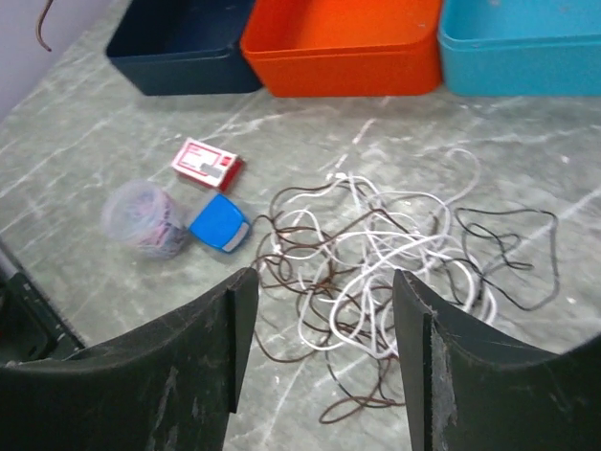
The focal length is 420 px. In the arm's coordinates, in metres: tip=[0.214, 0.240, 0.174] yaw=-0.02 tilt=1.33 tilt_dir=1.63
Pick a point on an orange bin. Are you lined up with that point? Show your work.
Orange bin: at (314, 33)
Where the gripper would land, going straight down: (403, 351)
Error right in the image ≈ -0.075 m
Error up in the image ≈ 0.338 m
Image right, in the arm's axes = (cos(yaw), sin(yaw)) = (cos(-0.02), sin(-0.02)) = (1.000, -0.020)
Image up, in the arm's axes = (-sin(yaw), cos(yaw)) = (0.020, 1.000)
Move = error right * image right + error up * image up = -0.075 * (1.000, -0.020) + 0.338 * (0.020, 1.000) = (-0.068, 0.340) m
Goal = tip + move = (0.214, 0.240) + (-0.068, 0.340) = (0.146, 0.580) m
Distance to move = sqrt((-0.068)^2 + 0.340^2) = 0.347 m
Lined up (within 0.02 m)? 0.347 >= 0.02, so no
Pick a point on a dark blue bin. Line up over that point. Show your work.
Dark blue bin: at (173, 55)
Where the gripper would land, going straight down: (403, 351)
Error right in the image ≈ -0.203 m
Error up in the image ≈ 0.286 m
Image right, in the arm's axes = (cos(yaw), sin(yaw)) = (cos(-0.02), sin(-0.02)) = (1.000, -0.020)
Image up, in the arm's axes = (-sin(yaw), cos(yaw)) = (0.020, 1.000)
Move = error right * image right + error up * image up = -0.203 * (1.000, -0.020) + 0.286 * (0.020, 1.000) = (-0.197, 0.290) m
Goal = tip + move = (0.214, 0.240) + (-0.197, 0.290) = (0.017, 0.530) m
Distance to move = sqrt((-0.197)^2 + 0.290^2) = 0.351 m
Lined up before the move (within 0.02 m)? 0.351 >= 0.02, so no
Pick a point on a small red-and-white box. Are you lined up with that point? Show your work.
Small red-and-white box: at (210, 167)
Where the gripper would land, going straight down: (403, 351)
Error right in the image ≈ -0.172 m
Error up in the image ≈ 0.176 m
Image right, in the arm's axes = (cos(yaw), sin(yaw)) = (cos(-0.02), sin(-0.02)) = (1.000, -0.020)
Image up, in the arm's axes = (-sin(yaw), cos(yaw)) = (0.020, 1.000)
Move = error right * image right + error up * image up = -0.172 * (1.000, -0.020) + 0.176 * (0.020, 1.000) = (-0.168, 0.179) m
Goal = tip + move = (0.214, 0.240) + (-0.168, 0.179) = (0.046, 0.419) m
Distance to move = sqrt((-0.168)^2 + 0.179^2) = 0.245 m
Lined up (within 0.02 m)? 0.245 >= 0.02, so no
